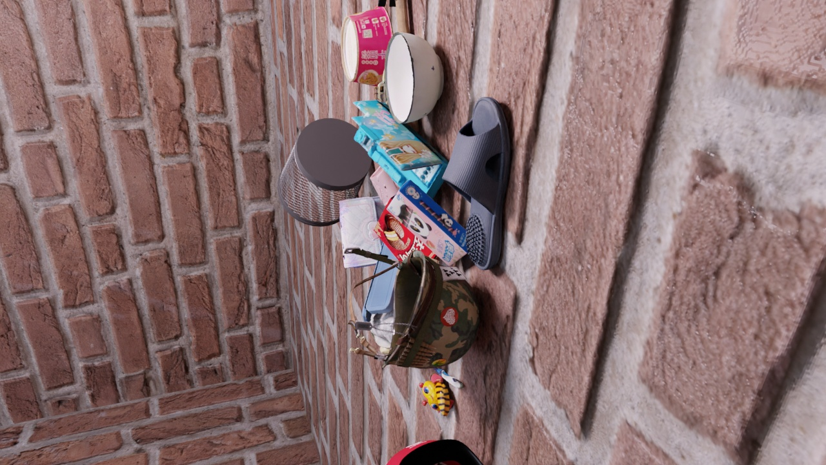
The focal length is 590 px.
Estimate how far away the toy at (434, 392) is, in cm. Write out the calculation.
Edge pixels: (422, 382), (446, 416)
Physical size parallel to the image plane ≈ 8.3 cm
Size in the image = √((446 − 422)² + (416 − 382)²) = 42 px
Depth = focal length × physical size / size in the image = 590 × 8.3 / 42 = 116.6 cm
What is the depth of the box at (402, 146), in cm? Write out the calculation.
Edge pixels: (353, 102), (442, 183)
Physical size parallel to the image plane ≈ 21.5 cm
Size in the image = √((442 − 353)² + (183 − 102)²) = 120 px
Depth = focal length × physical size / size in the image = 590 × 21.5 / 120 = 105.7 cm
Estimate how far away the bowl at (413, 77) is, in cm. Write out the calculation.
Edge pixels: (411, 33), (411, 122)
Physical size parallel to the image plane ≈ 15.5 cm
Size in the image = 122 − 33 = 89 px
Depth = focal length × physical size / size in the image = 590 × 15.5 / 89 = 102.8 cm
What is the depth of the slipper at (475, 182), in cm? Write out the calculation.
Edge pixels: (492, 98), (475, 265)
Physical size parallel to the image plane ≈ 24.9 cm
Size in the image = √((492 − 475)² + (265 − 98)²) = 168 px
Depth = focal length × physical size / size in the image = 590 × 24.9 / 168 = 87.4 cm
